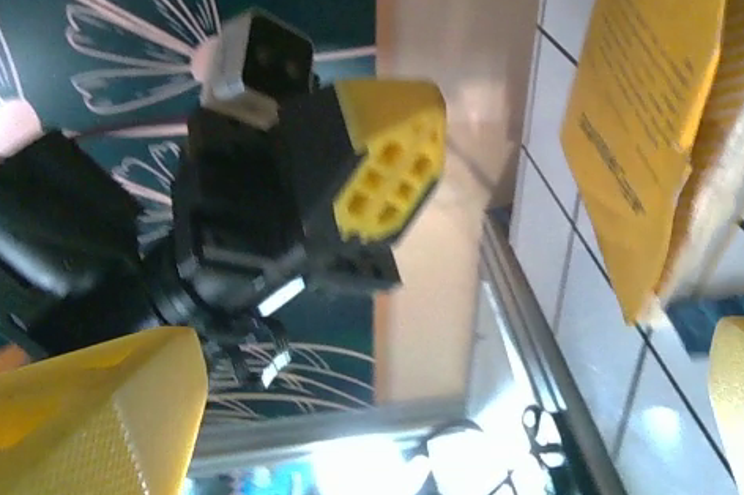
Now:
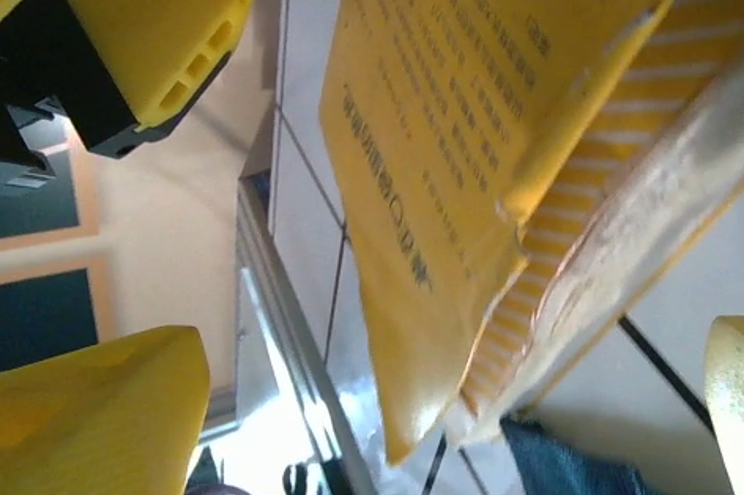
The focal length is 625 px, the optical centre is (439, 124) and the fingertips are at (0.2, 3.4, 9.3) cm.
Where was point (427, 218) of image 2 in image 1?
[640, 173]
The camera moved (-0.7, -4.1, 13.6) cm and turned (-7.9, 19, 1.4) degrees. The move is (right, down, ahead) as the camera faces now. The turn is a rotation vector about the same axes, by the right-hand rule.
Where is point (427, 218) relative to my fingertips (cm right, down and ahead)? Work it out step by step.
Match in image 1: (640, 173)
Lens distortion: small
With the camera's turn undone = (640, 173) rotated by (7.9, -19, -1.4) degrees = (426, 83)
Parallax in y = 83 − 218 = -135 px
Pixels from centre = 83 − 124 = -41 px
Depth = (focal length × move down − pixels from centre × move ahead) / parallax = (625 × (-4.1) − (-41) × 13.6) / (-135) = (-2562.5 − (-557.6)) / (-135) = -2004.9 / (-135) = 14.9 cm
Right of the camera = (x − centre x) × depth / focal length = (427 − 439) × 14.9 / 625 = -0.3 cm
Down from the camera = (y − centre y) × depth / focal length = (218 − 124) × 14.9 / 625 = 2.2 cm
From the fingertips = (right, down, depth) − fingertips = (-0.3, 2.2, 14.9) − (0.2, 3.4, 9.3) = (-0.5, -1.2, 5.6) cm
Is that point where the fingertips would close? no
